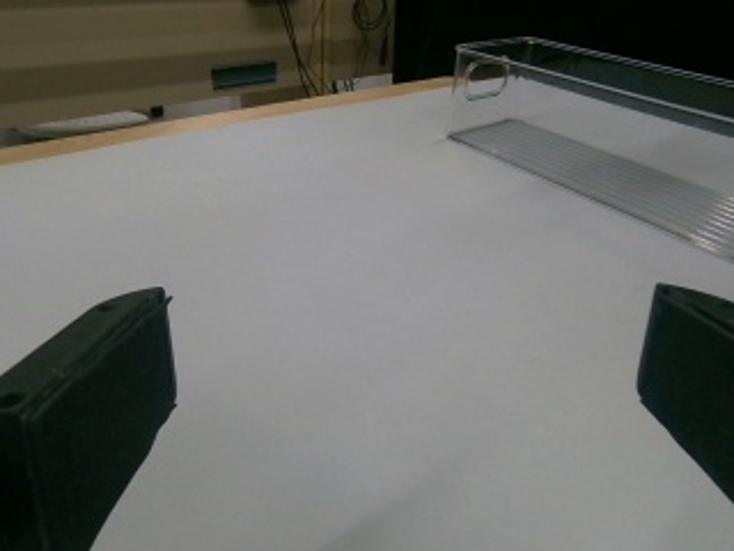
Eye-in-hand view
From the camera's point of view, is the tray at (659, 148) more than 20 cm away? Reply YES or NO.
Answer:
YES
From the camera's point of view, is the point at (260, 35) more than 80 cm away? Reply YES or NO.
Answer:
YES
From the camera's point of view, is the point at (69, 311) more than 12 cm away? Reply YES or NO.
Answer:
YES
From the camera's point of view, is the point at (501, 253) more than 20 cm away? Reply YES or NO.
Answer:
YES
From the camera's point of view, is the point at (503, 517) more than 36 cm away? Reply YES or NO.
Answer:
NO
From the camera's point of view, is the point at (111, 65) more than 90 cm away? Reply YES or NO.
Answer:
YES
